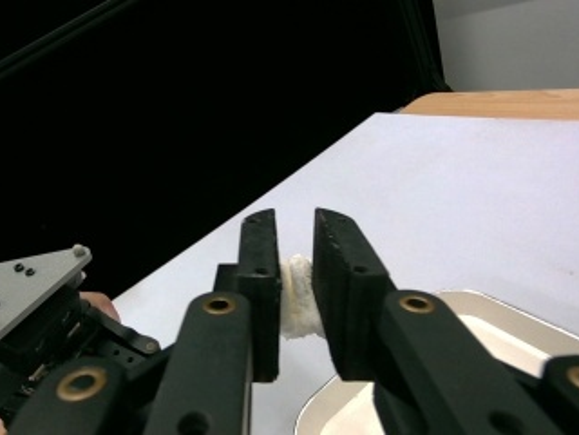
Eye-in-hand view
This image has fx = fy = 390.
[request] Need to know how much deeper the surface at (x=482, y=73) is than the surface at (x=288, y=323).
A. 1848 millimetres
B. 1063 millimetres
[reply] B. 1063 millimetres
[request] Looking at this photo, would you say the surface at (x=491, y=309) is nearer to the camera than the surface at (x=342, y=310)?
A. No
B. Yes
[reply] A. No
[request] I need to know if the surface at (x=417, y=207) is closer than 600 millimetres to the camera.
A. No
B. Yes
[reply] B. Yes
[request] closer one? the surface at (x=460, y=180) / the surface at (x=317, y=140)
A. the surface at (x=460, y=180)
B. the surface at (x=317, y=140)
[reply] A. the surface at (x=460, y=180)
